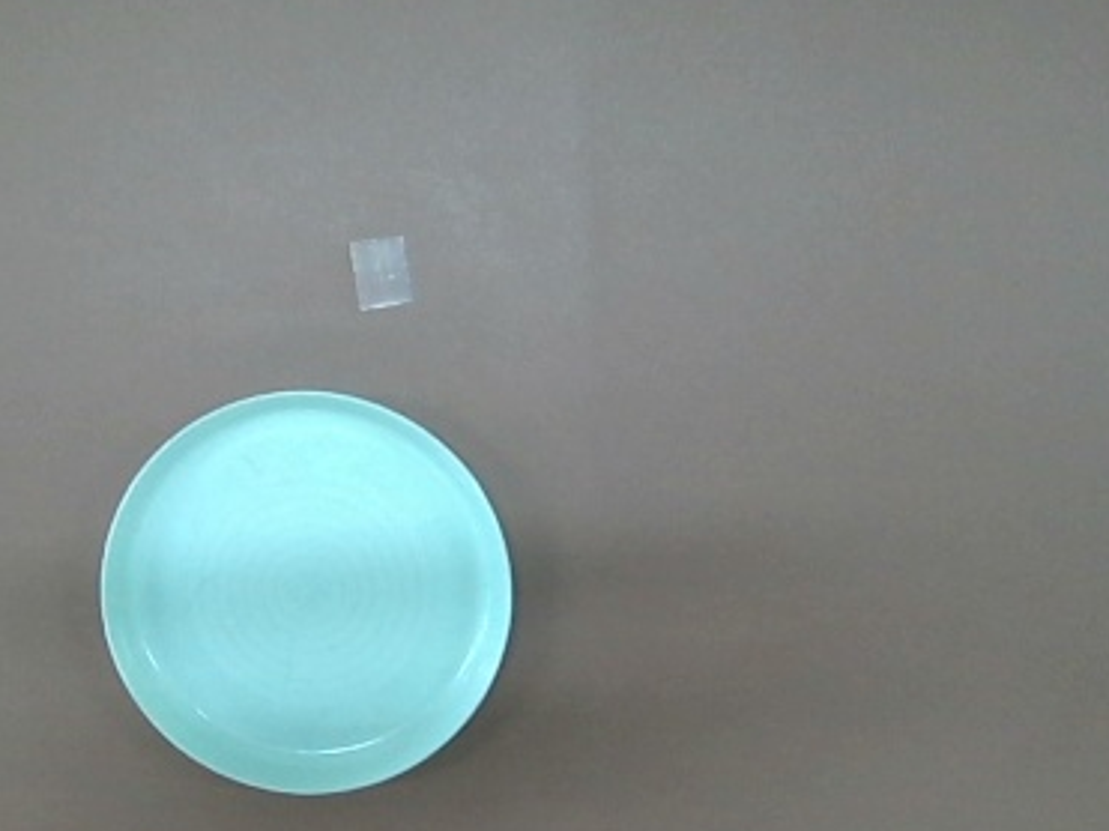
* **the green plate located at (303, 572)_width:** 7.3 inches
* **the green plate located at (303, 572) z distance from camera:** 21.0 inches
